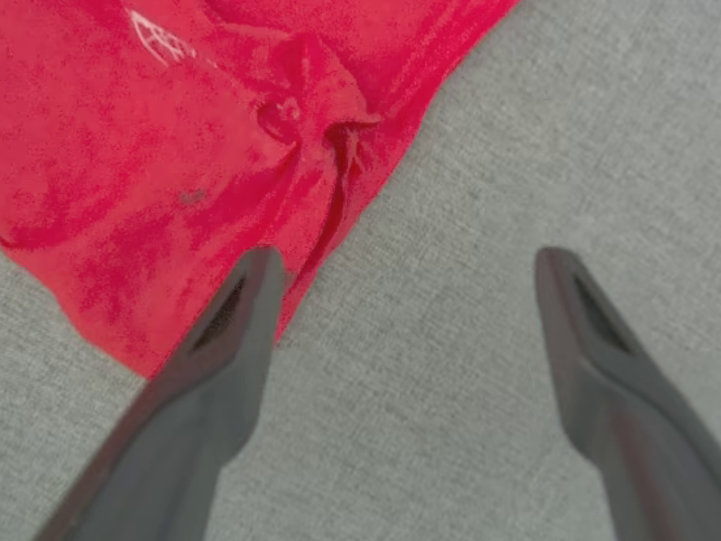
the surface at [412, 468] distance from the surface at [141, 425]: 0.14 meters
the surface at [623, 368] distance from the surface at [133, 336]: 0.15 meters
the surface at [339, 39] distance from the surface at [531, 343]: 0.11 meters
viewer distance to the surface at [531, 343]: 0.21 meters
